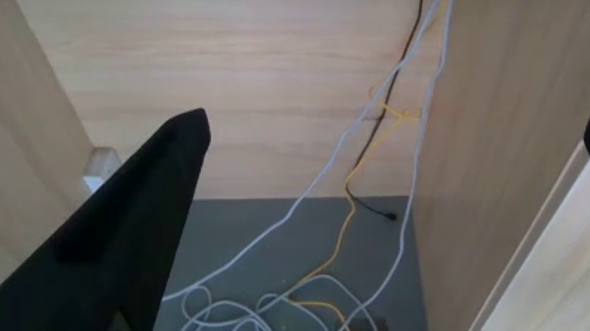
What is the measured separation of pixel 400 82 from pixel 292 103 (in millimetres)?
227

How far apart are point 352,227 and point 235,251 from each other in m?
0.284

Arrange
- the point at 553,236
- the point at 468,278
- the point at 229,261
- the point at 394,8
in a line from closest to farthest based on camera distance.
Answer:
the point at 553,236 → the point at 468,278 → the point at 394,8 → the point at 229,261

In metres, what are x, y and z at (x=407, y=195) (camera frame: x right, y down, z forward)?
(0.291, 0.077, 1.253)

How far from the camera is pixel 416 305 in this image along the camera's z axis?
3.634ft

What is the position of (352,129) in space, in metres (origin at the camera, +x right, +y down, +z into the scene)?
(0.131, -0.077, 1.085)

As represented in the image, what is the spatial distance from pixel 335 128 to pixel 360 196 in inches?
10.07

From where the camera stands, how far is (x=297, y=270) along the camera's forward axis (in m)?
1.180

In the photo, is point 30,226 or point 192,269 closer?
point 30,226

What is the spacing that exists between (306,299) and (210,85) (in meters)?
0.511

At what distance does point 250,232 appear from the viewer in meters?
1.253

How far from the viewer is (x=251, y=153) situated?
1.173 metres

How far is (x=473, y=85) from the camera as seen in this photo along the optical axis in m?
0.715

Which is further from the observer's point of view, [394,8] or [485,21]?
[394,8]

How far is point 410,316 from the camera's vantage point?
1094mm

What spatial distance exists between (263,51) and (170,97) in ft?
0.765

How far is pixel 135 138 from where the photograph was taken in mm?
1162

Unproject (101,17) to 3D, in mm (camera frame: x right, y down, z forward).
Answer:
(-329, -259, 918)

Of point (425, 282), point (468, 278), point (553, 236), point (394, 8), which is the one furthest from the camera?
point (425, 282)

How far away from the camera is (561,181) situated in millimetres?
441

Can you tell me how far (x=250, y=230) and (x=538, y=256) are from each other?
0.824m

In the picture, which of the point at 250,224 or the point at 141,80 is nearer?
the point at 141,80

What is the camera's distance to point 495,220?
62.3cm
